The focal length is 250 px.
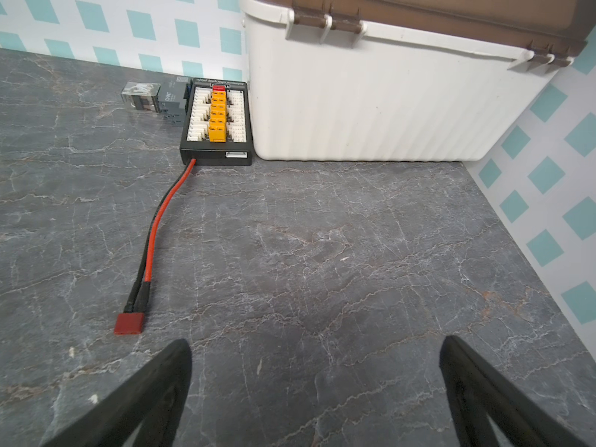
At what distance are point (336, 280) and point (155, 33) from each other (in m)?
0.412

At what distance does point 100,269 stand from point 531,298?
349 millimetres

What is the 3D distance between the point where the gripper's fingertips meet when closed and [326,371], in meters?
0.078

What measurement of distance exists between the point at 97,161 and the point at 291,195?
183mm

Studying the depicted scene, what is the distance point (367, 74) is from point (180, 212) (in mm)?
194

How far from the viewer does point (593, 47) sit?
228mm

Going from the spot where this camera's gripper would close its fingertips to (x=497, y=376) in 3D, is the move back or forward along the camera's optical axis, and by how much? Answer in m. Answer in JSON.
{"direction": "back", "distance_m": 0.030}

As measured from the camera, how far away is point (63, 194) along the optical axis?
0.711 ft

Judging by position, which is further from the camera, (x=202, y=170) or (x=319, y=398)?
(x=202, y=170)

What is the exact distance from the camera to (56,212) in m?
0.206

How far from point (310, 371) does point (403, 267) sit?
114mm

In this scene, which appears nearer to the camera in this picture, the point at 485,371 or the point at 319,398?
the point at 485,371

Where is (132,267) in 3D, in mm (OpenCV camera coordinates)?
(-118, 29, 187)

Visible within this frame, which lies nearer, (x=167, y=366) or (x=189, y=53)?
(x=167, y=366)

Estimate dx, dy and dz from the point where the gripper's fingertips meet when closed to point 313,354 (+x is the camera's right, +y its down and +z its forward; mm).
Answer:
(4, 32, 70)

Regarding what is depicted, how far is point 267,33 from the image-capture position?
180 mm

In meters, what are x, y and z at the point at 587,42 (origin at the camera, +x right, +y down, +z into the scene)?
(0.297, -0.172, 0.232)

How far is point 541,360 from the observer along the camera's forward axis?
0.181 meters

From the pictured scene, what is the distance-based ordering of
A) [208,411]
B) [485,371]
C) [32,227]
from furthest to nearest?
[32,227] > [208,411] > [485,371]

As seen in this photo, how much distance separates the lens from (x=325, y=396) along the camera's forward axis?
153mm

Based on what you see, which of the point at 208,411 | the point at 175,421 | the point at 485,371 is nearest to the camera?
the point at 485,371

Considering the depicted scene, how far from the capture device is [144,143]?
10.51 inches

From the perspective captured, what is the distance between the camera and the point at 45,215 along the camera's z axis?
0.204 meters

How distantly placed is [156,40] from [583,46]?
1.679 ft

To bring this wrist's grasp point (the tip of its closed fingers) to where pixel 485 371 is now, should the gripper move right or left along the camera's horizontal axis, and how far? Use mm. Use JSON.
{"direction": "right", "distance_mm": 46}

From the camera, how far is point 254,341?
16.7 cm

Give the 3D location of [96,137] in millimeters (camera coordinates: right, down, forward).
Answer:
(-202, -81, 263)
